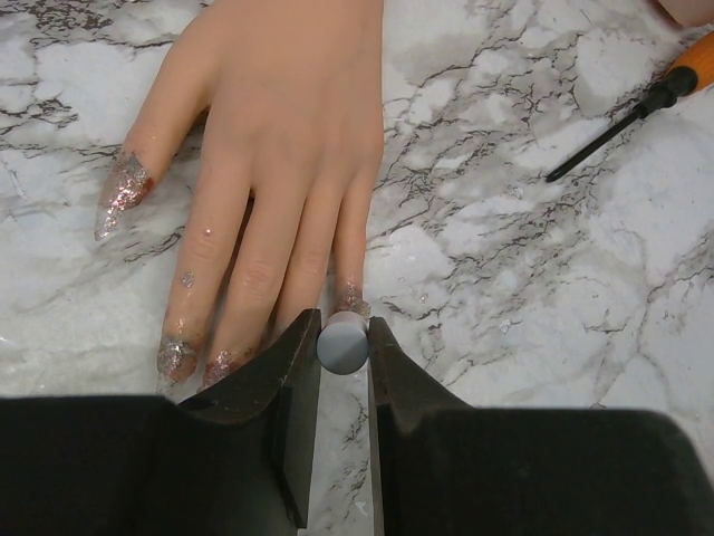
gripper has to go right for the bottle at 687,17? yes
